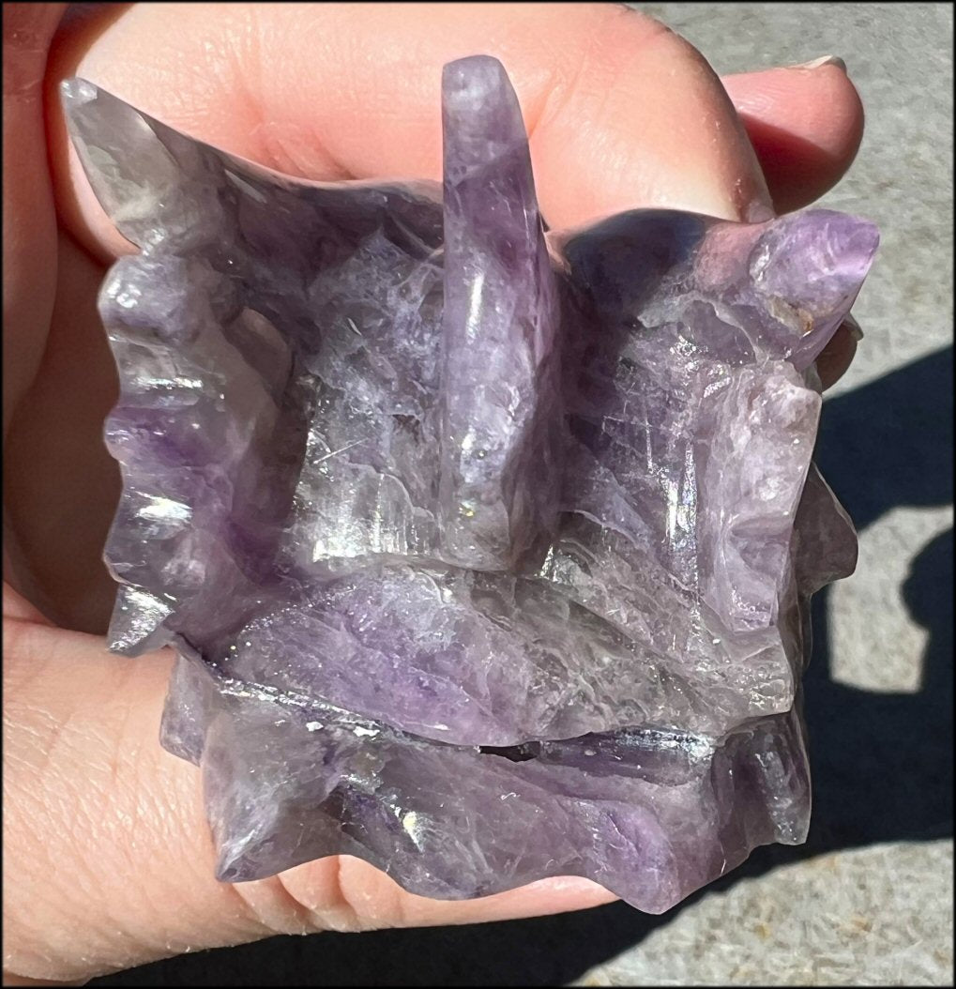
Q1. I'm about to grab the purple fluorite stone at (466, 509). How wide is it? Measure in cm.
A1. I'd put it at 7 centimetres.

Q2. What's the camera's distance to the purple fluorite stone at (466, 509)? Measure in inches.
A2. 5 inches from the camera.

